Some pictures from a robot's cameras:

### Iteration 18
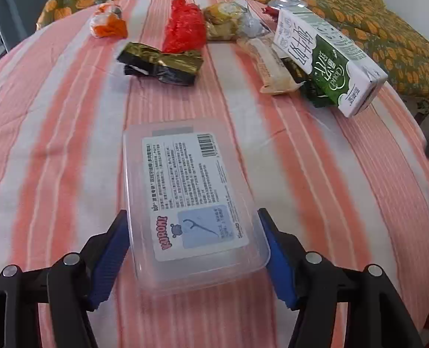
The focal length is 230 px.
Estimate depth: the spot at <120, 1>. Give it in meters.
0.328 m.

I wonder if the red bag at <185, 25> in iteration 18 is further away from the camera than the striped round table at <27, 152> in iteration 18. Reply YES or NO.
YES.


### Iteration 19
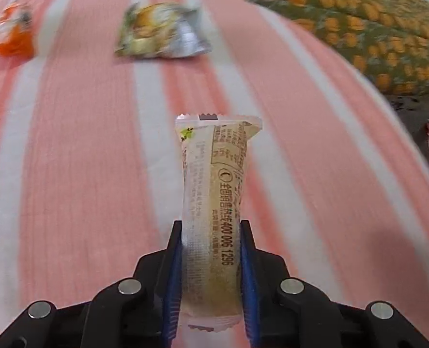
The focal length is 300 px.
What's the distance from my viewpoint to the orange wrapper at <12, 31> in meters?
0.218 m.

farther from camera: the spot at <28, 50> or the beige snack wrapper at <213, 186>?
The spot at <28, 50>.


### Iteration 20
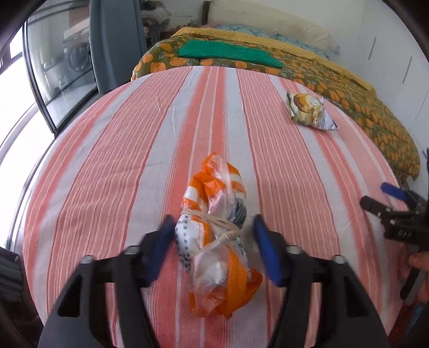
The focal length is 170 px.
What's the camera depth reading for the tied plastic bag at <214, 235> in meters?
0.090 m.

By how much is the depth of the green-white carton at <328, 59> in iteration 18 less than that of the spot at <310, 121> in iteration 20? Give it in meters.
0.056 m.

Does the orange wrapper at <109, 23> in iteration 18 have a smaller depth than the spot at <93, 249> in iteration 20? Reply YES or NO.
NO.

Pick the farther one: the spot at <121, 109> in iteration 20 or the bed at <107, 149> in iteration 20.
The spot at <121, 109> in iteration 20.

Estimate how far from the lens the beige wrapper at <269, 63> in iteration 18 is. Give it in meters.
0.189 m.

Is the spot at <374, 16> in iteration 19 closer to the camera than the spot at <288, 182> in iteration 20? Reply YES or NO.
NO.

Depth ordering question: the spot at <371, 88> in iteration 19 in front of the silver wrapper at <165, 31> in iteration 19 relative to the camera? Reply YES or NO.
NO.

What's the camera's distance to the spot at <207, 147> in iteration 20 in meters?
0.175 m.

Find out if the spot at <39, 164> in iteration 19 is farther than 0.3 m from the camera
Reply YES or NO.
NO.

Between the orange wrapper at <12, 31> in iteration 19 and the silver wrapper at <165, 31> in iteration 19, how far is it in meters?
0.157 m.

